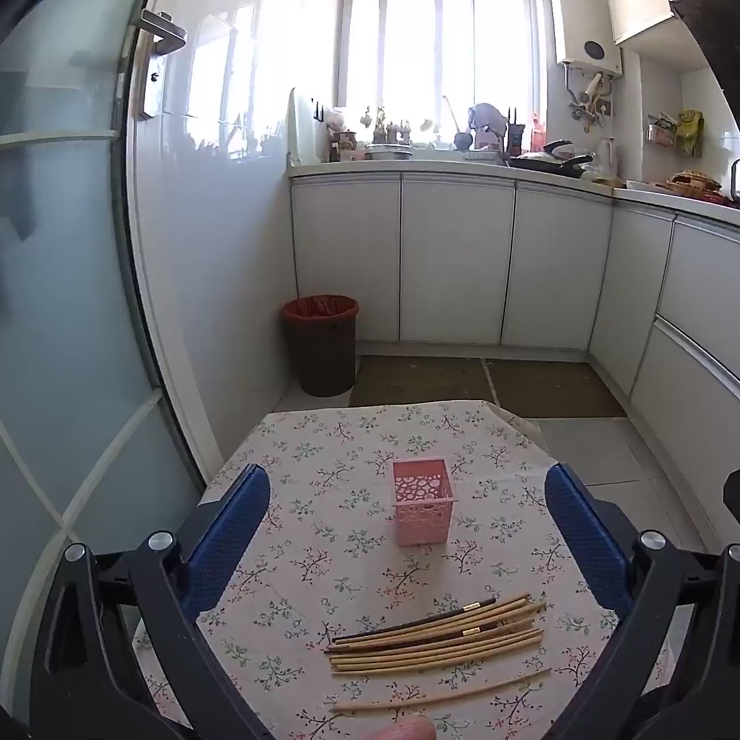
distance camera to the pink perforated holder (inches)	15.0
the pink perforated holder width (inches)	2.7
